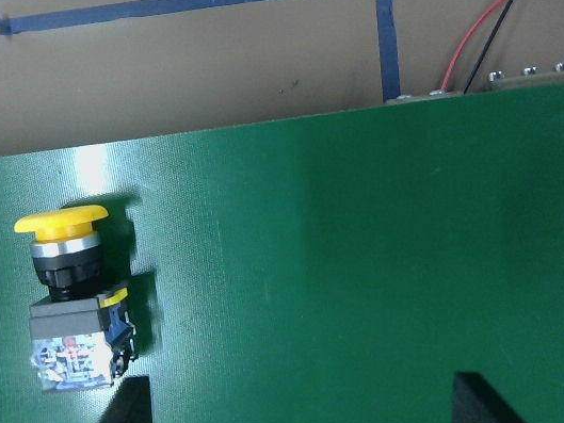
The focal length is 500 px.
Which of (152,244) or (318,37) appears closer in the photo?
(152,244)

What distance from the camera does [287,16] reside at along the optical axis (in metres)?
0.296

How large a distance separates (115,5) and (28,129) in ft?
0.315

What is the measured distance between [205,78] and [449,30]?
0.146 metres

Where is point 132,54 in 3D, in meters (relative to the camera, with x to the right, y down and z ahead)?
(-0.093, -0.097, 0.304)

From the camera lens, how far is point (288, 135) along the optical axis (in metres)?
0.227

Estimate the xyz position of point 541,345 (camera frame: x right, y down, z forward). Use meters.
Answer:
(0.114, 0.059, 0.223)

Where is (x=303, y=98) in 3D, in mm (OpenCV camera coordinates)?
(13, -68, 298)

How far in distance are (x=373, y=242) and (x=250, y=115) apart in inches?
4.70

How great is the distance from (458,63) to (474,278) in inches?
5.25

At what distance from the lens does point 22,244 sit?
9.47 inches

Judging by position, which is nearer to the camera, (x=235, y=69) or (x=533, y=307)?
(x=533, y=307)

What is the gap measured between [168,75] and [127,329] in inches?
6.20

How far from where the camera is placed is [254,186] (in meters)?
0.230

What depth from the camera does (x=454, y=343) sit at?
226mm

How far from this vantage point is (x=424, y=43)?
290mm

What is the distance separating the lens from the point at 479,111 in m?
0.220

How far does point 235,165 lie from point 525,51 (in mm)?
183

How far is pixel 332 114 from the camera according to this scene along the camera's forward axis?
8.81 inches

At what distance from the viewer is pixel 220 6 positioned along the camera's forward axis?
0.980 ft

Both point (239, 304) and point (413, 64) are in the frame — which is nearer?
point (239, 304)
